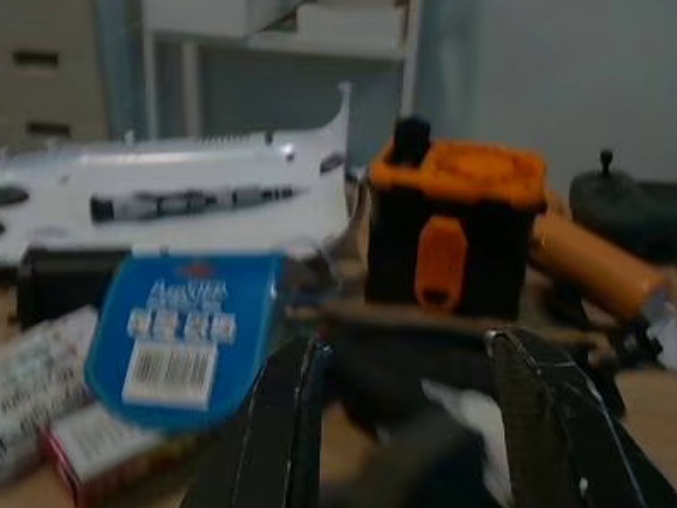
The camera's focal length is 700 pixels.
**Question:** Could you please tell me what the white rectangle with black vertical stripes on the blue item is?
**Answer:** A barcode label

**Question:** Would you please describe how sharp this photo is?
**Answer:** The photo is rather blurry, with soft edges and hard-to-read text.

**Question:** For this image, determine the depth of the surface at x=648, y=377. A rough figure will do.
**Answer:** 13 inches

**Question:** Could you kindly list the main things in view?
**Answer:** Gripper fingers, a blue barcoded item, a black and orange object, a white panel, an orange cylinder, small packages, shelving and drawers

